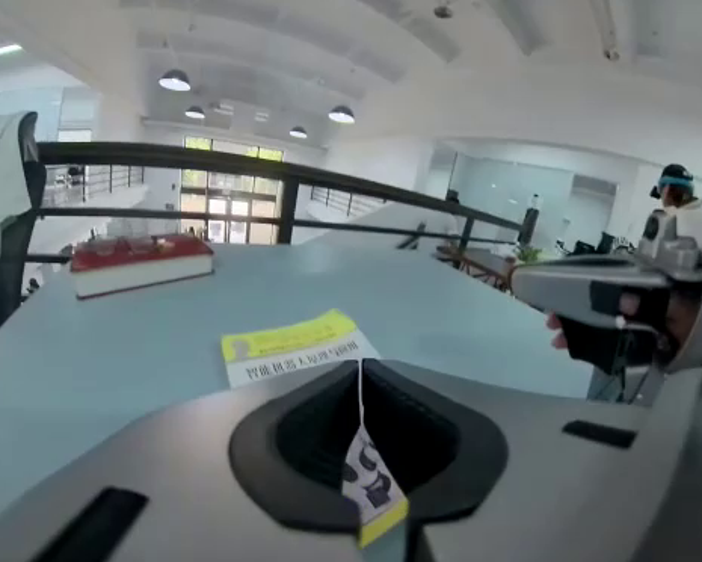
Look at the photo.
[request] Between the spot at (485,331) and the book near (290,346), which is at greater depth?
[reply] The spot at (485,331) sits farther back.
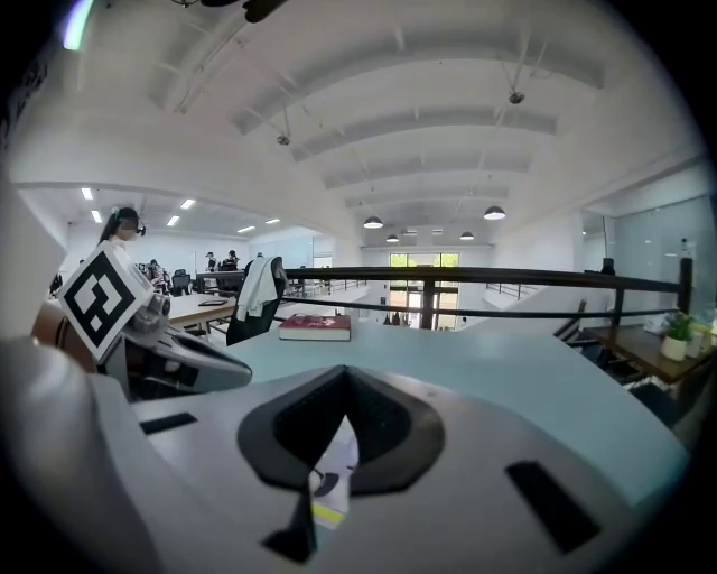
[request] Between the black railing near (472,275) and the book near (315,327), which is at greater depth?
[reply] The black railing sits farther back.
